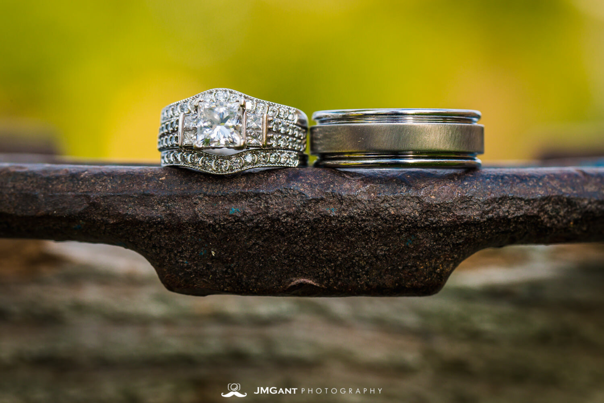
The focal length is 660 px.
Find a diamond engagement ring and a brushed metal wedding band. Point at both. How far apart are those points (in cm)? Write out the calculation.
Diamond engagement ring: at (230, 133), depth ≈ 8.5 cm
Brushed metal wedding band: at (397, 138), depth ≈ 8.6 cm
Gap across the image ≈ 2.2 cm
Depth gap = 8.6 - 8.5 = 0.1 cm
Total distance = √(gap across the image² + depth gap²) = √(2.2² + 0.1²) = 2.2 cm
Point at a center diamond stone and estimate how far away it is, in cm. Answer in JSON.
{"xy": [219, 125], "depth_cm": 8.5}
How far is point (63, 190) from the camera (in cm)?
8.5
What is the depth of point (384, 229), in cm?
8.3
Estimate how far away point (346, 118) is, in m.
0.089
